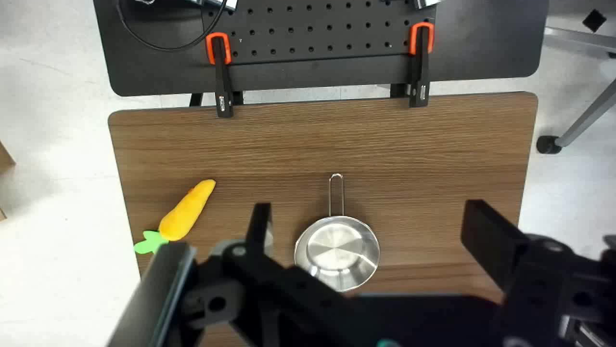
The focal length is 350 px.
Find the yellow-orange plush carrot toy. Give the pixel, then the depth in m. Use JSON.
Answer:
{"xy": [186, 214], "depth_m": 0.506}

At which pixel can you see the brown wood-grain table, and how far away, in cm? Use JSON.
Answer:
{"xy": [433, 144], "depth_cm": 53.3}

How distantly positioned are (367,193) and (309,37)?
0.813 feet

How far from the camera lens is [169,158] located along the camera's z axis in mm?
532

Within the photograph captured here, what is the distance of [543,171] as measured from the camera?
126.4 cm

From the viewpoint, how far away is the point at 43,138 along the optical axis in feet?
4.000

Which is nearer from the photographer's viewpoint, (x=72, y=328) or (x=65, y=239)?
(x=65, y=239)

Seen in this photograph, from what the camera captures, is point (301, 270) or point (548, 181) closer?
point (301, 270)

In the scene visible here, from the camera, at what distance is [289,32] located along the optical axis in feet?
1.509

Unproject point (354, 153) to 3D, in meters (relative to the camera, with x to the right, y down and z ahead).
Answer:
(0.069, -0.033, 0.535)

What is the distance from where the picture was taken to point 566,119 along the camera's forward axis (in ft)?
3.922

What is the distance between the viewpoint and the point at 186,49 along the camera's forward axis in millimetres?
475

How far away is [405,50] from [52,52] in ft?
3.860

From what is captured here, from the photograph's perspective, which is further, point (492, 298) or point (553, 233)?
point (553, 233)

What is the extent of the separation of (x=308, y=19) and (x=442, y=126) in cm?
24.7

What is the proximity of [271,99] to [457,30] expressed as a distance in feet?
1.312

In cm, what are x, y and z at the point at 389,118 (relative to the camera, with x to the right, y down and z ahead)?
(11.7, -8.3, 51.8)

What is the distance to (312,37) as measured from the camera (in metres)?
0.456

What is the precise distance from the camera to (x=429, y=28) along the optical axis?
438 mm
